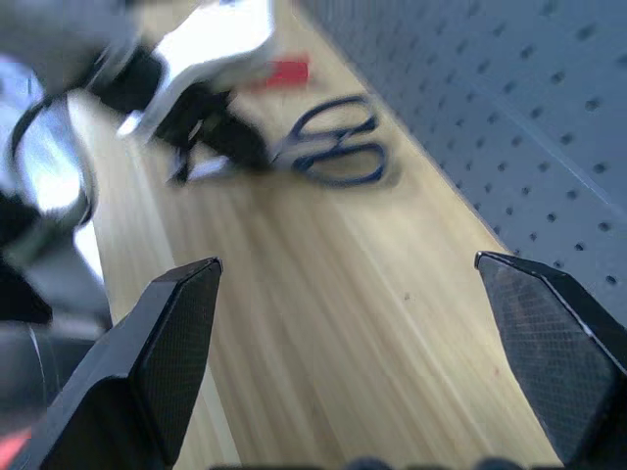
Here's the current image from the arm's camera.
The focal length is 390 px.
Query: Which lies at the greater depth: the point at [101, 216] or the point at [457, 306]?
Result: The point at [101, 216]
Query: From the camera's point of view, is the point at [313, 446] or the point at [464, 237] farther away?
Result: The point at [464, 237]
Query: Identify whichever of the point at [604, 111] and the point at [403, 114] lies farther from the camera.
Result: The point at [403, 114]
Query: How far back from the lens is the point at [292, 236]?
Result: Approx. 31.7 cm
Query: Kindly provide the distance between the point at [313, 446] and the point at [292, 236].
Result: Approx. 15.3 cm
